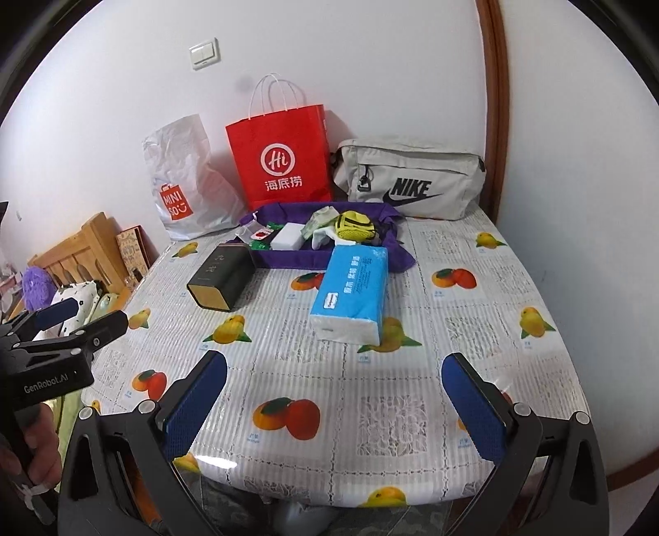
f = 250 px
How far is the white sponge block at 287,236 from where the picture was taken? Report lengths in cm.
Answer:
50.7 cm.
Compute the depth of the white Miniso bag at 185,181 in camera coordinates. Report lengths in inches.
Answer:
Close to 19.5 in.
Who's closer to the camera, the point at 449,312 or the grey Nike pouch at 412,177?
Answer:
Going with the point at 449,312.
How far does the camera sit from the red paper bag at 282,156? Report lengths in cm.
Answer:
Its depth is about 55.0 cm.
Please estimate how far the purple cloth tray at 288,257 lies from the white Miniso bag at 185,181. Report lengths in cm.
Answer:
About 33.3 cm, straight-line.
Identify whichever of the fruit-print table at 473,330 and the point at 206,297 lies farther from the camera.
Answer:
Looks like the point at 206,297.
